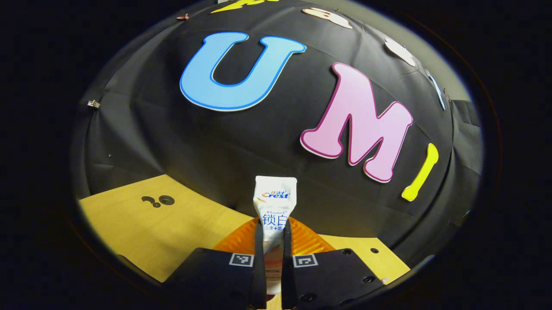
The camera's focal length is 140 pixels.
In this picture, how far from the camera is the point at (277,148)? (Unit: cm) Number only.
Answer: 33.3
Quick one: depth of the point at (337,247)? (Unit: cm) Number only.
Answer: 35.7
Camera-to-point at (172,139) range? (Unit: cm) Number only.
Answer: 34.4
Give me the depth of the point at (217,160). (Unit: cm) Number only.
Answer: 35.4
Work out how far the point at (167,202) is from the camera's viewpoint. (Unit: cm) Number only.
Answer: 30.0
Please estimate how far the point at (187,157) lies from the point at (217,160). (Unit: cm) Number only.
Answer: 11.1
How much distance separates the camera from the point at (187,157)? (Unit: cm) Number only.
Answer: 35.9
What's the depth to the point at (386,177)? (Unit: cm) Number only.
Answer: 33.2
